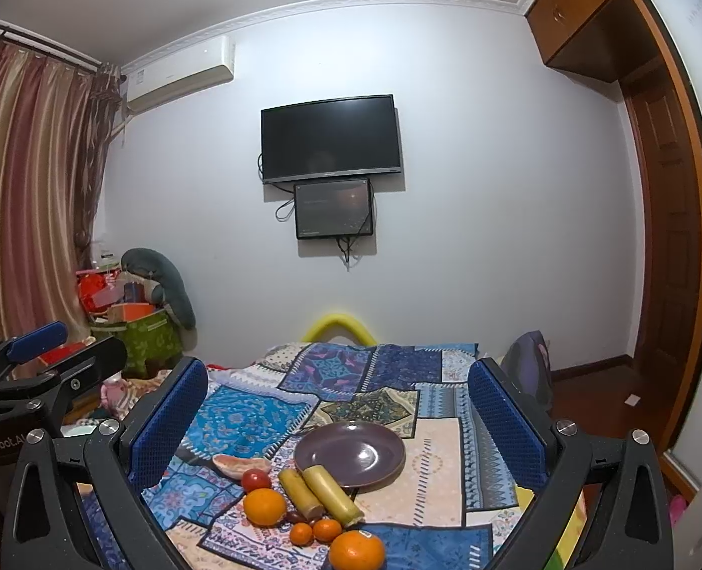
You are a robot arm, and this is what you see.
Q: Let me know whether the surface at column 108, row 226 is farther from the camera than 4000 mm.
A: No.
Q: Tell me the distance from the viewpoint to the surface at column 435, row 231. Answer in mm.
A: Roughly 1564 mm from the viewpoint.
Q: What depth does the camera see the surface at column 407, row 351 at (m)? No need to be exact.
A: Roughly 0.89 m from the viewpoint.
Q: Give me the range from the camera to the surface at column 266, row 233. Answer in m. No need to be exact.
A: The depth is 1.65 m.
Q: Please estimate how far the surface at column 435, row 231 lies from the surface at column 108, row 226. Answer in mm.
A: roughly 2219 mm
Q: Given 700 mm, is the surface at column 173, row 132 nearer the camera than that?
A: No.
